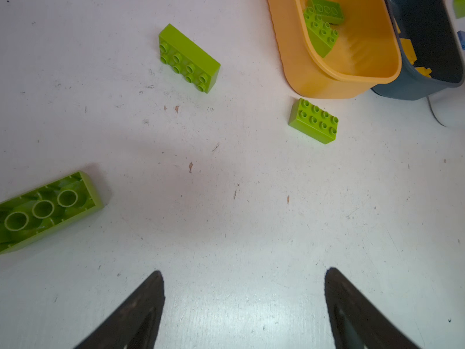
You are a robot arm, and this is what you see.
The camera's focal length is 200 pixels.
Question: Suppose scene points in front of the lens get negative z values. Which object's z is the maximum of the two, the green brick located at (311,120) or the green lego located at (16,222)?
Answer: the green lego

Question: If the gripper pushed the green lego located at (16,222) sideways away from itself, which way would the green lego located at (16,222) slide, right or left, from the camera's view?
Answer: left

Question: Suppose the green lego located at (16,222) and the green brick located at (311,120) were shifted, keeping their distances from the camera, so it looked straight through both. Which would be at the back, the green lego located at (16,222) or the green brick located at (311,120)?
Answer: the green brick

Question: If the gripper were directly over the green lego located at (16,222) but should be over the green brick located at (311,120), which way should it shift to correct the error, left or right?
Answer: right

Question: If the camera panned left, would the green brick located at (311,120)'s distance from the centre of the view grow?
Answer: yes

